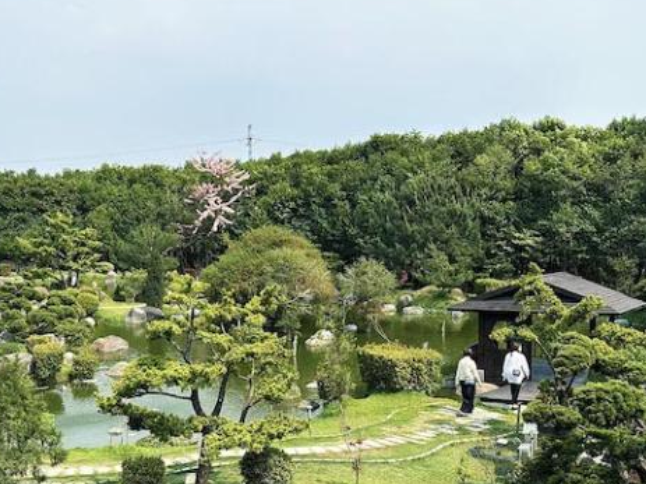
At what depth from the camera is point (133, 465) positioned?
14.1 meters

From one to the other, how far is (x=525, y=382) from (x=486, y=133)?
32420 millimetres

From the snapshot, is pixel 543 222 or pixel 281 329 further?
pixel 543 222

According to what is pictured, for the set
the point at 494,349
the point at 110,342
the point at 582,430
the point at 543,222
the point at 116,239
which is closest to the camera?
the point at 582,430

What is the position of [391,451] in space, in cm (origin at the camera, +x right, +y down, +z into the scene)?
(137, 423, 1794)

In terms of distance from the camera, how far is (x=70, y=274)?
41107 millimetres

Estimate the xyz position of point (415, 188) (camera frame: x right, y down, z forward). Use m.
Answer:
(4.93, -2.83, 49.43)

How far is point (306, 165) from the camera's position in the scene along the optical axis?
57.2 meters

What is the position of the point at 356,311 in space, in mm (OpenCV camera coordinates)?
(1462, 3142, 40067)

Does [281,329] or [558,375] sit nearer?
[558,375]

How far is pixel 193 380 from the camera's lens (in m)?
14.1

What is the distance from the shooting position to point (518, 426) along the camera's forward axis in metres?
18.2

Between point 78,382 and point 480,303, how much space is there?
12.1 meters

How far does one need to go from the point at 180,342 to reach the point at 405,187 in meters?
34.5

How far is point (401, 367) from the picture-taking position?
23.4m

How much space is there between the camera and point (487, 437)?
18.9 m

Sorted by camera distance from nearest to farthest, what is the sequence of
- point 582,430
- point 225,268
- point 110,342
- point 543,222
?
point 582,430 < point 110,342 < point 225,268 < point 543,222

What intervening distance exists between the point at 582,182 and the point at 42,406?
37.5 metres

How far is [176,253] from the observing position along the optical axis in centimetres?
5437

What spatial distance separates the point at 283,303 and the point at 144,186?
156ft

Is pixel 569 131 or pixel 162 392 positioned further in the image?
pixel 569 131

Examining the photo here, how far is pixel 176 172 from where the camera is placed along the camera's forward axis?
63.9 meters

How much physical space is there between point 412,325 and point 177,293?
82.9ft
